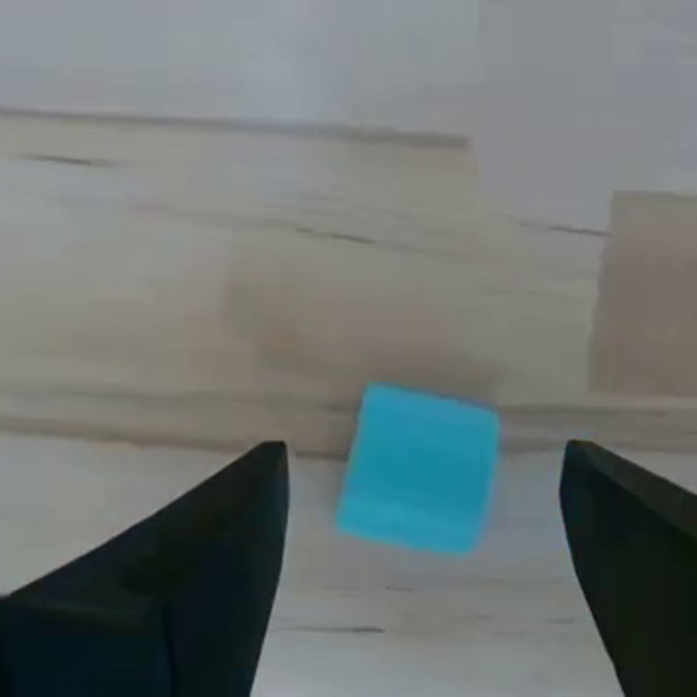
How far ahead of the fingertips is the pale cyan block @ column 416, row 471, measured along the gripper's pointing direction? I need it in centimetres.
2.9 cm
